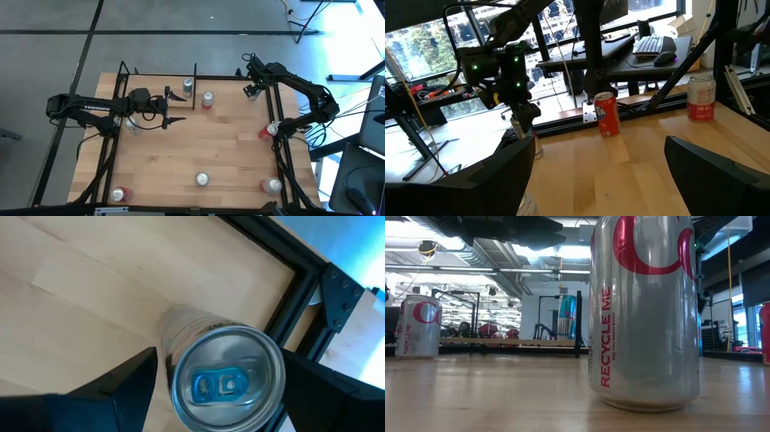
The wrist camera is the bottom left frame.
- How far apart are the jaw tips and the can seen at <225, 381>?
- The distance from the fingertips to the can seen at <225, 381> is 1 inch.
